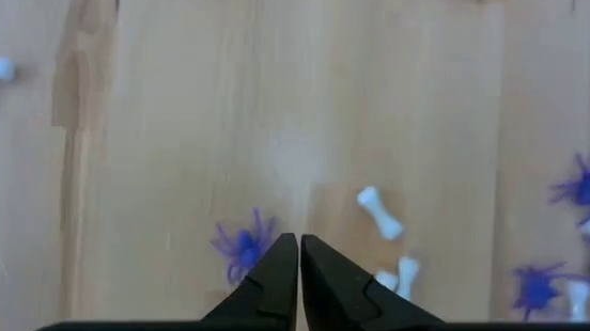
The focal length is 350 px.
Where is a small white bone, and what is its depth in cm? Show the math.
Position in the image: (370, 202)
Endpoints: (363, 190), (398, 236)
Span in pixels = √((398 − 363)² + (236 − 190)²) = 58 px
Physical span ≈ 2.6 cm
Distance = focal length × physical span / span in pixels = 350 × 2.6 / 58 = 15.7 cm
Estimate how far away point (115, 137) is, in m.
0.144
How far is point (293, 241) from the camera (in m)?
0.099
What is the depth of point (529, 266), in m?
0.159
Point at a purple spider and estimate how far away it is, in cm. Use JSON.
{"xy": [245, 250], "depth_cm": 14.7}
